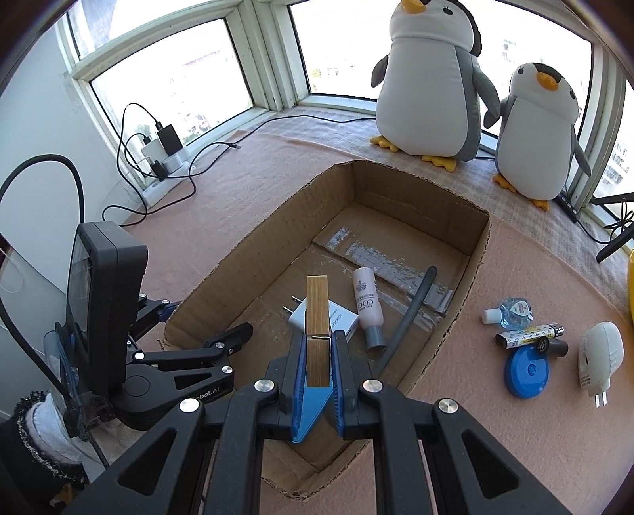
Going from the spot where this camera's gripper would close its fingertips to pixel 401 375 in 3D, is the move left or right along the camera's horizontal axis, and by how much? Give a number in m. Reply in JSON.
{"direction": "right", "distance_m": 0.065}

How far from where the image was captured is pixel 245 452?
0.046 m

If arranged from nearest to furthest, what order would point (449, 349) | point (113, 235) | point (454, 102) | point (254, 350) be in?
1. point (113, 235)
2. point (449, 349)
3. point (254, 350)
4. point (454, 102)

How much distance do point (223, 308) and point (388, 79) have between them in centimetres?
38.2

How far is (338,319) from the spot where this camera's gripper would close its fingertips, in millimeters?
61

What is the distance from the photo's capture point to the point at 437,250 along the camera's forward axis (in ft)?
0.750

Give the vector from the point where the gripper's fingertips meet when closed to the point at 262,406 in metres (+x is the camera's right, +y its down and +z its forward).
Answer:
(-0.018, 0.005, -0.062)

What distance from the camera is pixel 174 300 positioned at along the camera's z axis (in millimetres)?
263

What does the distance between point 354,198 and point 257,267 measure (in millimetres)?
145

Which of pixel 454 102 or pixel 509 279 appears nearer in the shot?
pixel 509 279

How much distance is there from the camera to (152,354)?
131mm

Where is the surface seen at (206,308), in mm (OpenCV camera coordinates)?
(-98, 29, 197)

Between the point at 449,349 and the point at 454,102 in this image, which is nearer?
the point at 449,349

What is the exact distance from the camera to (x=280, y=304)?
230 mm

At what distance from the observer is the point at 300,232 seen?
24.8cm

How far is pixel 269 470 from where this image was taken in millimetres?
110

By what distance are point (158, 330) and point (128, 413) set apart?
0.181 metres

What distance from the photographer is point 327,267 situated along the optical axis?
24.4 cm

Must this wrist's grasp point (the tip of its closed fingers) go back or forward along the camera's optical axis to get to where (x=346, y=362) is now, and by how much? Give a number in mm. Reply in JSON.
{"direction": "back", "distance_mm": 39}

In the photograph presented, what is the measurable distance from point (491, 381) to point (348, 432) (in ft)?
0.570

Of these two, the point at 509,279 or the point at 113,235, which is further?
the point at 509,279

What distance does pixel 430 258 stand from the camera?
22.6 cm

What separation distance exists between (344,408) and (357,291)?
14.2cm

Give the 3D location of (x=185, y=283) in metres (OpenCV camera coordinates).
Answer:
(-0.167, 0.010, 0.274)

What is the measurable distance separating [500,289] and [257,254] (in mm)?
243

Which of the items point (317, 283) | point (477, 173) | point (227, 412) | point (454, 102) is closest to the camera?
point (227, 412)

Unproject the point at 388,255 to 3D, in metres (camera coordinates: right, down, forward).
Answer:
(0.070, -0.019, 0.235)
